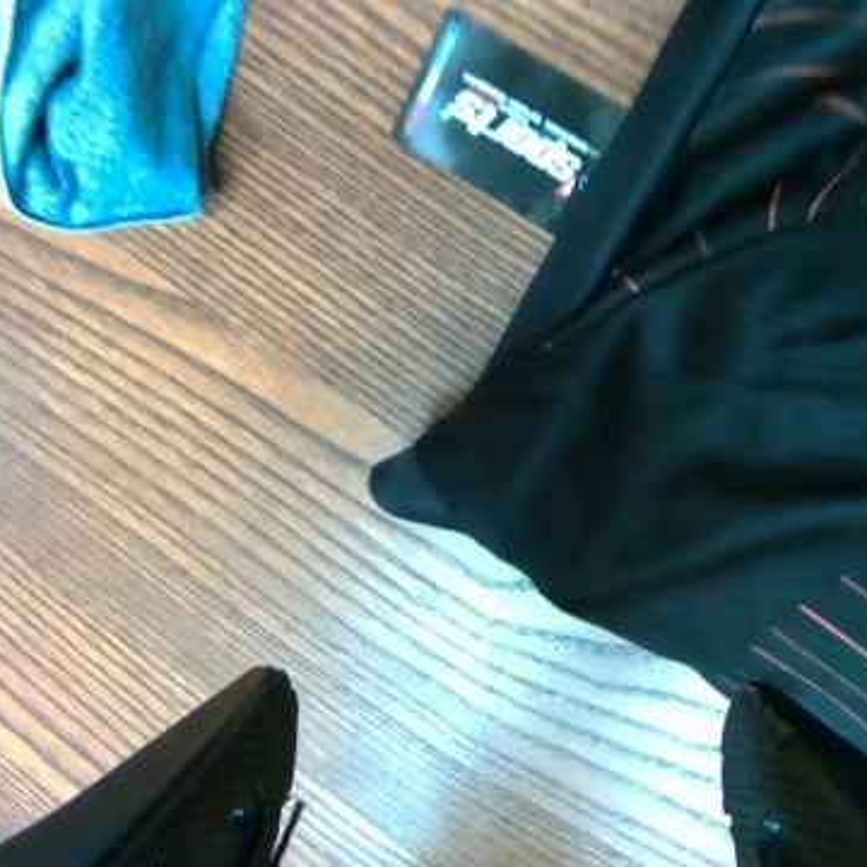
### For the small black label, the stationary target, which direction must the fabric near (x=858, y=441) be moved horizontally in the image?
left

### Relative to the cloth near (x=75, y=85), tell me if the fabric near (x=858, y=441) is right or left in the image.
right

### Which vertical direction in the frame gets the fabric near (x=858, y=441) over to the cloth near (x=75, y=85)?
up

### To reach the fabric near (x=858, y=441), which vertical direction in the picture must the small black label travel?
down

